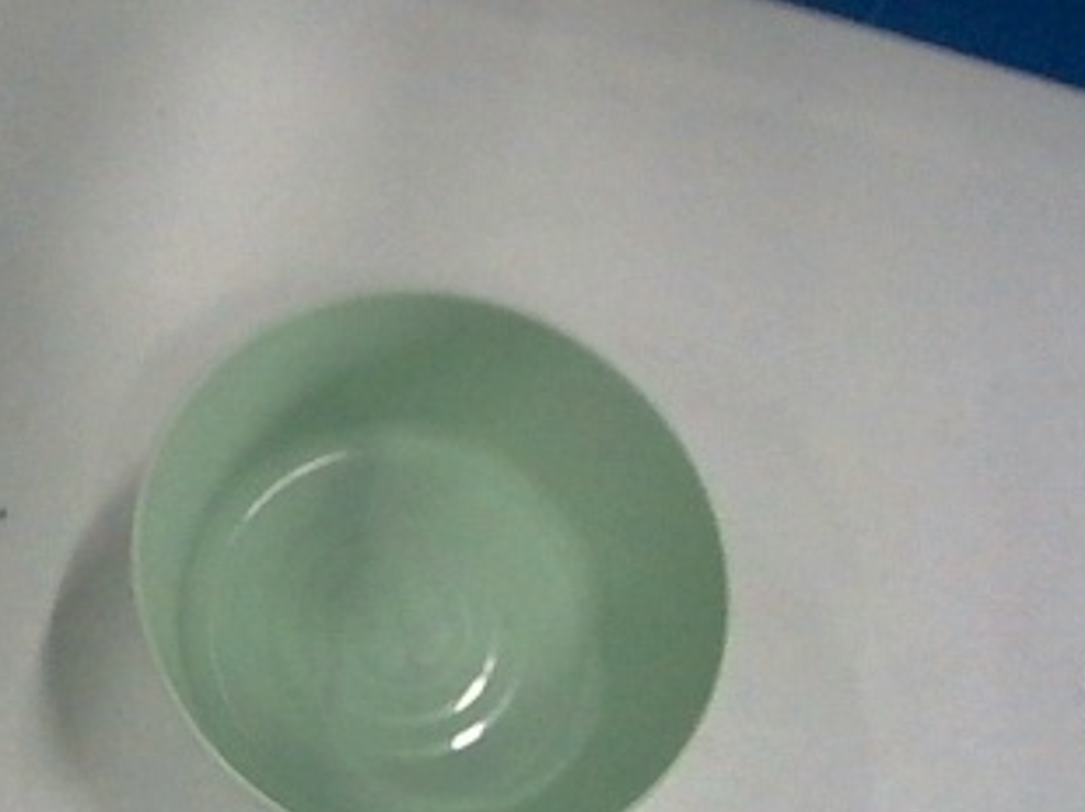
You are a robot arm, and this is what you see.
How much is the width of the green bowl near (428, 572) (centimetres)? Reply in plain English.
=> The green bowl near (428, 572) is approximately 11.7 centimetres in width.
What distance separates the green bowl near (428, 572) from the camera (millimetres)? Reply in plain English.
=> The range from the camera to the green bowl near (428, 572) is 318 millimetres.
